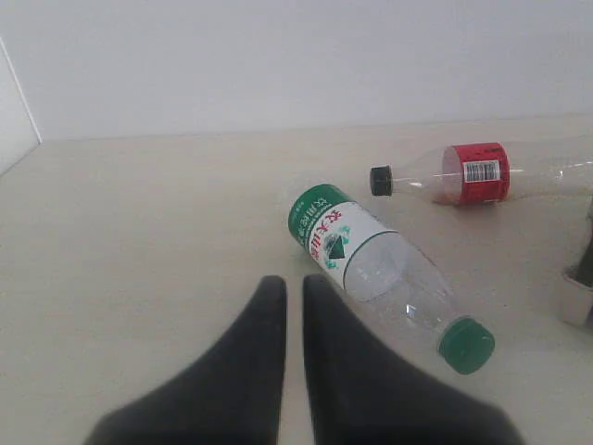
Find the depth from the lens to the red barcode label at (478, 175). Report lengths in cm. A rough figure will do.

45

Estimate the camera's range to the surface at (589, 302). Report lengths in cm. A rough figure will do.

32

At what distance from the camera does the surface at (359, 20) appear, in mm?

571

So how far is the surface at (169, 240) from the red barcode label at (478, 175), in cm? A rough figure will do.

31

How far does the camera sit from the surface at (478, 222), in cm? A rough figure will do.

45

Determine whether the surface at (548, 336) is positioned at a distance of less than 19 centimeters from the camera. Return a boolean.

False

